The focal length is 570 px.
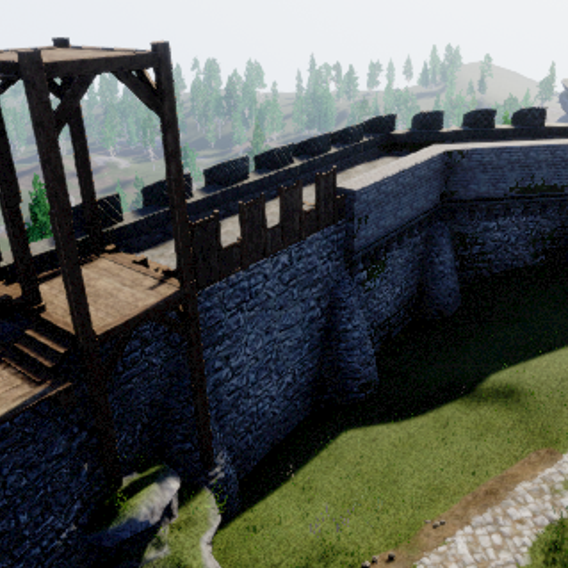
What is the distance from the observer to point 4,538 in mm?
12432

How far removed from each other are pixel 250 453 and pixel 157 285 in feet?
29.0

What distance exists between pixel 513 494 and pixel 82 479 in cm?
1190

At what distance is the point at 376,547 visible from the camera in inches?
631

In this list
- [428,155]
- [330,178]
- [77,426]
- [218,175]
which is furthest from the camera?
[428,155]

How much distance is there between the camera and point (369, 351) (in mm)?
23702

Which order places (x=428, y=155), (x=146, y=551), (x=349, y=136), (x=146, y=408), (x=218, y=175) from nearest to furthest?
(x=146, y=551), (x=146, y=408), (x=218, y=175), (x=428, y=155), (x=349, y=136)

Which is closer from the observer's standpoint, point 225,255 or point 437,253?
point 225,255

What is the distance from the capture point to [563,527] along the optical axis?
15.2 metres

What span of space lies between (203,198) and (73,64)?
395 inches

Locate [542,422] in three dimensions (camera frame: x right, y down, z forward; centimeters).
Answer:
(921, 490, 1999)

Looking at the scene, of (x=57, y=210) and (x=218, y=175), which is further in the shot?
(x=218, y=175)

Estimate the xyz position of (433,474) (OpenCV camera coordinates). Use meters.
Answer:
(4.96, 6.23, 18.80)

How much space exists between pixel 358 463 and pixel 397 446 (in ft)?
5.79

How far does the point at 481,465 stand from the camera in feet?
61.7

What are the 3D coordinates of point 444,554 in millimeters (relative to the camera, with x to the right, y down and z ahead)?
(4177, 6965, 14848)

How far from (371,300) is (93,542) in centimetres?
1533

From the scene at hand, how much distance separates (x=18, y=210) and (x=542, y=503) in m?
15.7

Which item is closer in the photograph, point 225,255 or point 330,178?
point 225,255

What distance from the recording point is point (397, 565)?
14.8 m

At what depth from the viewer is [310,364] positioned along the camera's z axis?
75.5 feet

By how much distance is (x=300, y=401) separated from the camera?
23.1 m

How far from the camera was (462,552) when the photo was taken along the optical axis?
48.6 ft
